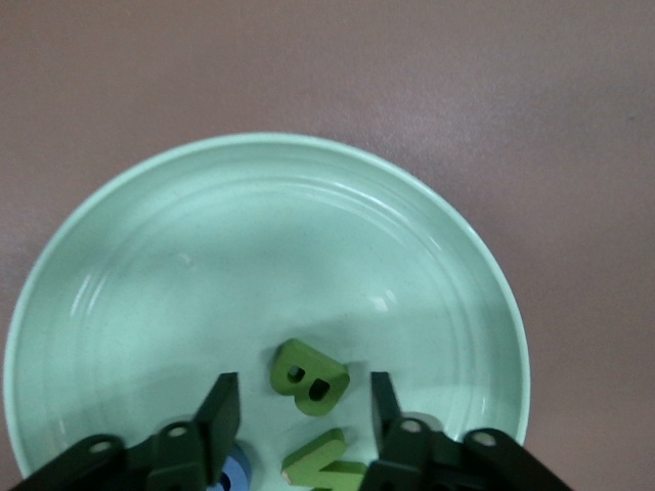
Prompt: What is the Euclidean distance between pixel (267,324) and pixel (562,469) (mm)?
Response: 150 millimetres

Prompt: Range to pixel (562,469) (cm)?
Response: 18.0 centimetres

